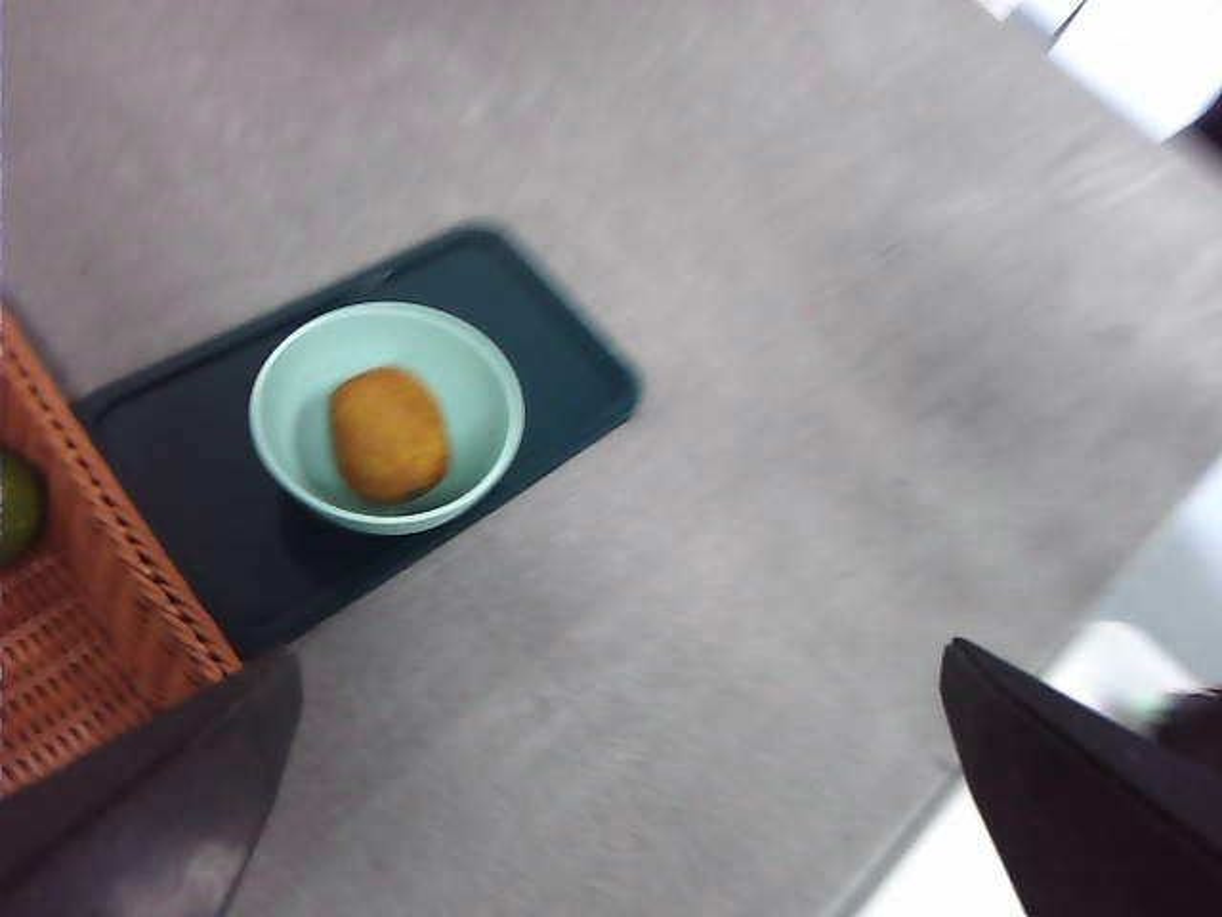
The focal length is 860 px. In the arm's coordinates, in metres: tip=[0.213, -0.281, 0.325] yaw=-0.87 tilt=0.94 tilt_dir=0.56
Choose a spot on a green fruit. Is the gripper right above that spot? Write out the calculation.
Green fruit: pixel (18, 505)
Spot straight below the gripper: (493, 900)
Offset right in the image ≈ -0.209 m
Offset up in the image ≈ 0.135 m
Image right, in the arm's axes = (cos(yaw), sin(yaw)) = (cos(-0.87), sin(-0.87)) = (0.645, -0.764)
Image up, in the arm's axes = (-sin(yaw), cos(yaw)) = (0.764, 0.645)
Move = offset right × image right + offset up × image up = -0.209 × (0.645, -0.764) + 0.135 × (0.764, 0.645) = (-0.032, 0.247) m
Target = tip + move = (0.213, -0.281) + (-0.032, 0.247) = (0.181, -0.034) m
Distance to move = √((-0.032)² + 0.247²) = 0.249 m
Lined up (within 0.02 m)? 0.249 ≥ 0.02, so no
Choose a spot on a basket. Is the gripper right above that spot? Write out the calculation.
Basket: pixel (84, 612)
Spot straight below the gripper: (493, 900)
Offset right in the image ≈ -0.188 m
Offset up in the image ≈ 0.108 m
Image right, in the arm's axes = (cos(yaw), sin(yaw)) = (cos(-0.87), sin(-0.87)) = (0.645, -0.764)
Image up, in the arm's axes = (-sin(yaw), cos(yaw)) = (0.764, 0.645)
Move = offset right × image right + offset up × image up = -0.188 × (0.645, -0.764) + 0.108 × (0.764, 0.645) = (-0.039, 0.213) m
Target = tip + move = (0.213, -0.281) + (-0.039, 0.213) = (0.174, -0.068) m
Distance to move = √((-0.039)² + 0.213²) = 0.217 m
Lined up (within 0.02 m)? 0.217 ≥ 0.02, so no
